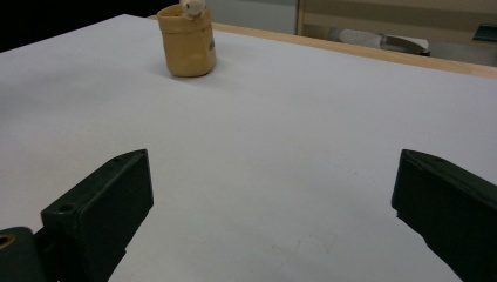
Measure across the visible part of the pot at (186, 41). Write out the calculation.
Physical size ≈ 6.4 cm
Edge pixels: (163, 43), (212, 34)
Size in the image = √((212 - 163)² + (43 - 34)²) = 50 px
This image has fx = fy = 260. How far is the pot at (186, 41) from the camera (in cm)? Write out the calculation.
Depth = focal length · physical size / size in the image = 260 · 6.4 / 50 = 33.3 cm
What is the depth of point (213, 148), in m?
0.240
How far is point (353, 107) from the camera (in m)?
0.280
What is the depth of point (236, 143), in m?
0.244
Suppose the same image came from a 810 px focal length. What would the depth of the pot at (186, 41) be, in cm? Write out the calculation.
Depth = focal length · physical size / size in the image = 810 · 6.4 / 50 = 103.7 cm
